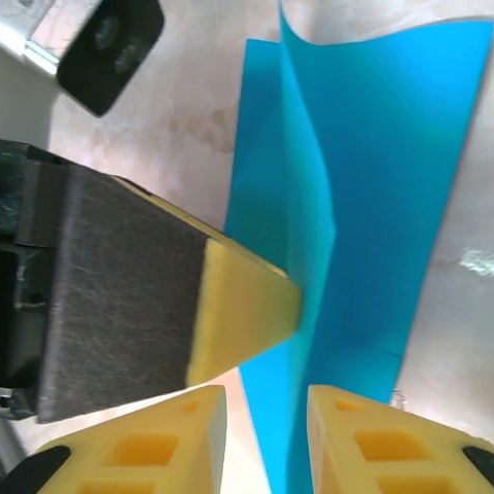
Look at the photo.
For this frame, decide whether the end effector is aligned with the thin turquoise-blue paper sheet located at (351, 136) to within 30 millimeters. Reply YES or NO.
NO
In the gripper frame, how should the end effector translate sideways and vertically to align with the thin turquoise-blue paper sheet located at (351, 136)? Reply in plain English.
The in-plane displacement from the gripper axis to the thin turquoise-blue paper sheet located at (351, 136) amounts to 1.2 inches right and 1.9 inches up.
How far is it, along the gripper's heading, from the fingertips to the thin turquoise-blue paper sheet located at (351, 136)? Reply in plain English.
For the fingertips to be even with the thin turquoise-blue paper sheet located at (351, 136), the arm must advance 2.9 inches.
